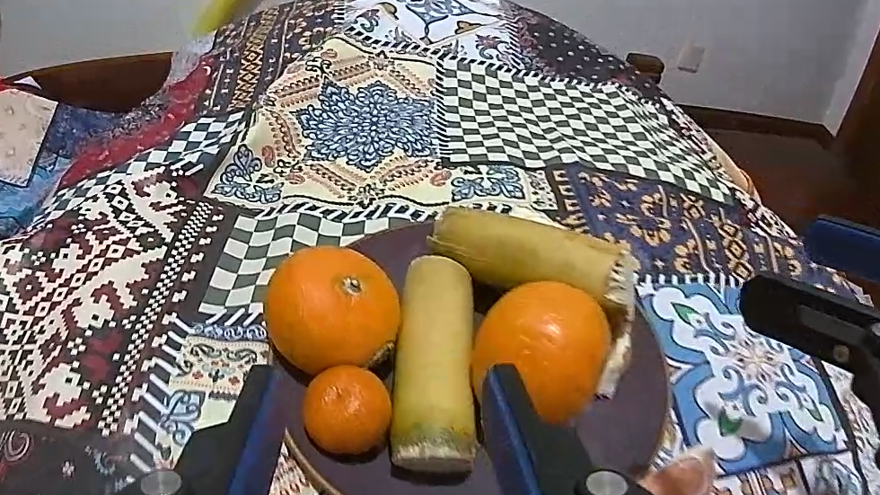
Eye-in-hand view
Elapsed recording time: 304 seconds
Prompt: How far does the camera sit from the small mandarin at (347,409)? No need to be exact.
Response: around 21 centimeters

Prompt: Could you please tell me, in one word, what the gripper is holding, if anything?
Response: Nothing

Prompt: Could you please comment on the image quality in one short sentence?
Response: The picture is fairly clear, though fine details look a little soft.

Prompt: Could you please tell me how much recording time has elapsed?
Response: 304 seconds

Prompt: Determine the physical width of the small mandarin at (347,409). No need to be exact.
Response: around 4 centimeters

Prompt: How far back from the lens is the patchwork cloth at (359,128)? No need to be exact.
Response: around 45 centimeters

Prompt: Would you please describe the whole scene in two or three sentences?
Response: A dark round plate holding orange citrus fruits and thick yellowish cut stalk pieces rests on a colourful patchwork-patterned cloth. Black and blue gripper fingers reach in from the edges of the view. A pale wall and a dark floor are visible in the background.

